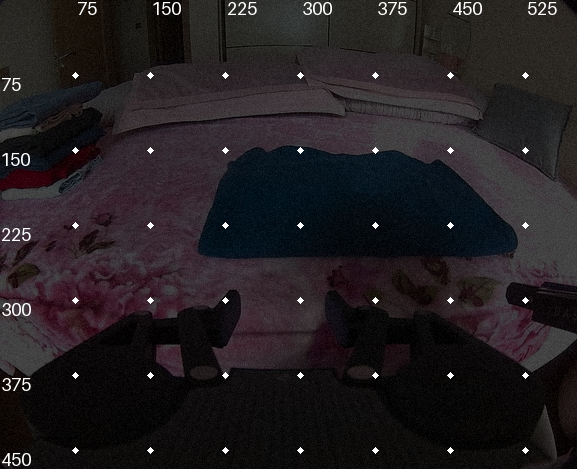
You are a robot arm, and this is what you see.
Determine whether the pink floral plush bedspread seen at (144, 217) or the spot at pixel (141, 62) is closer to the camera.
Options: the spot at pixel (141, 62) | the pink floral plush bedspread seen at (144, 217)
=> the pink floral plush bedspread seen at (144, 217)
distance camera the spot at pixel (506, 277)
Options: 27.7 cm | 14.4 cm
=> 27.7 cm
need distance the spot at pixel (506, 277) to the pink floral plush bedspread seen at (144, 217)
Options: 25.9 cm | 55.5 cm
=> 55.5 cm
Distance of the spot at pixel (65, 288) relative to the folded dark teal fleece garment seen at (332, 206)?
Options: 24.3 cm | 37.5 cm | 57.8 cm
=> 37.5 cm
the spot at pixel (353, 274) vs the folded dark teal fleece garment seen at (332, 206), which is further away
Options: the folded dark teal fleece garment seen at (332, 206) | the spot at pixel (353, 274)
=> the folded dark teal fleece garment seen at (332, 206)
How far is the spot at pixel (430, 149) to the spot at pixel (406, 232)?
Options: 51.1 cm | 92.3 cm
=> 51.1 cm
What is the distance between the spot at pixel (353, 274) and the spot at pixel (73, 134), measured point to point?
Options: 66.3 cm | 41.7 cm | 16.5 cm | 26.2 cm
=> 66.3 cm
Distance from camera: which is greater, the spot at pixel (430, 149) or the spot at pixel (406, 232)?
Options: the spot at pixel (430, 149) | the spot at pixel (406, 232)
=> the spot at pixel (430, 149)
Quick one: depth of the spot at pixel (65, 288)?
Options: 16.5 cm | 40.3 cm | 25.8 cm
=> 25.8 cm
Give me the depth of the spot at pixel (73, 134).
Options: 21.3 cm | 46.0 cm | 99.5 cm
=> 46.0 cm
